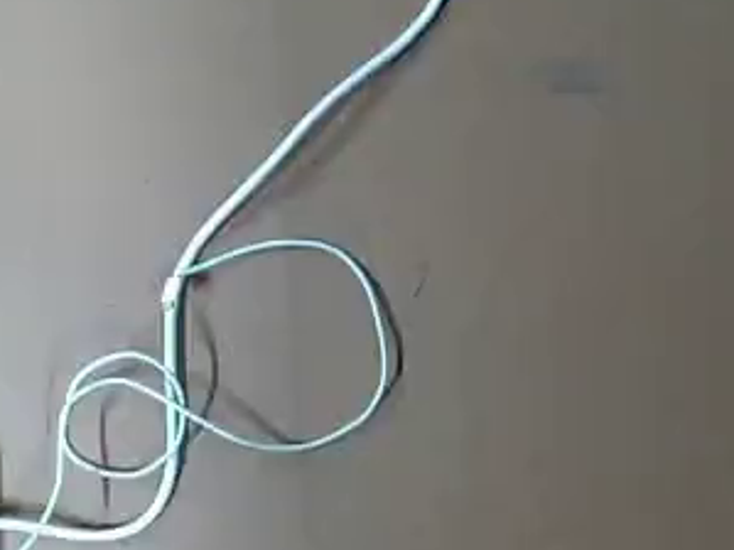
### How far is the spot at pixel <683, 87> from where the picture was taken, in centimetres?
about 57.1 cm

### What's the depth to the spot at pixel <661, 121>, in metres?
about 0.573 m

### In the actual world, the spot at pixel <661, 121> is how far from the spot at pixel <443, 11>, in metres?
about 0.147 m

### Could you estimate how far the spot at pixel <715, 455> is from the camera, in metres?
about 0.578 m

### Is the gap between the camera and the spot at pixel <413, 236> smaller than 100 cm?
yep

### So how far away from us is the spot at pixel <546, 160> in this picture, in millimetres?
about 580 mm

